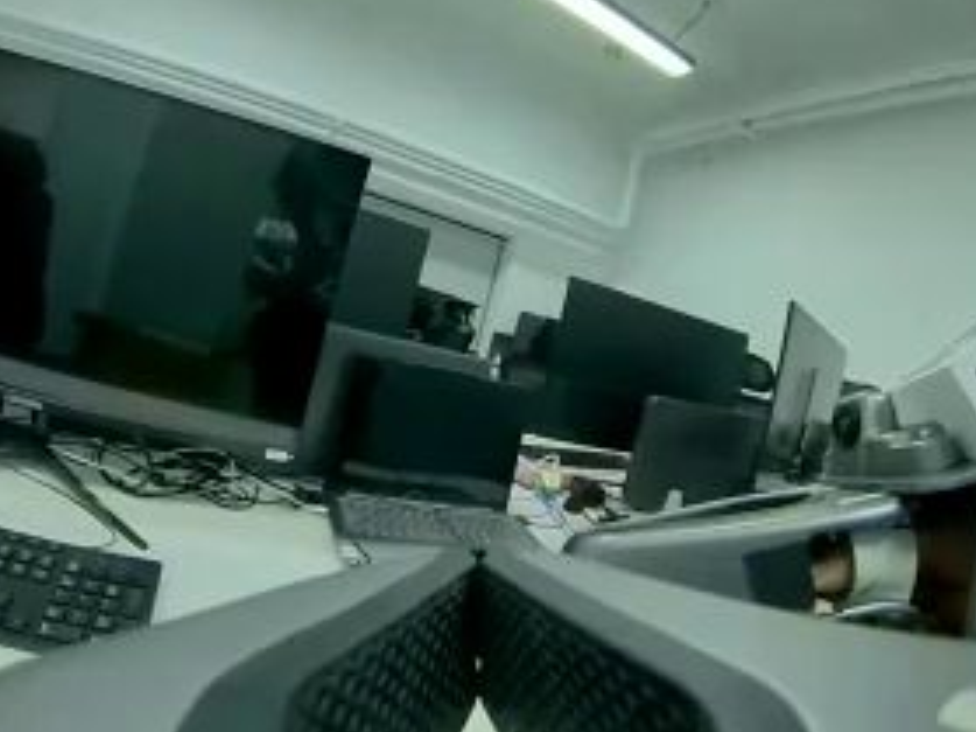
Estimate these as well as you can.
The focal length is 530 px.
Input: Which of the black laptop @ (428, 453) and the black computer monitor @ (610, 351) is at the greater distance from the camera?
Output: black computer monitor
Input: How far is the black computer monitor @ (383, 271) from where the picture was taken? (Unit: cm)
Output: 98.4
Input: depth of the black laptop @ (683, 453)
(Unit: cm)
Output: 108.0
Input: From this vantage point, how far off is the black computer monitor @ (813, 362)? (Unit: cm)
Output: 89.8
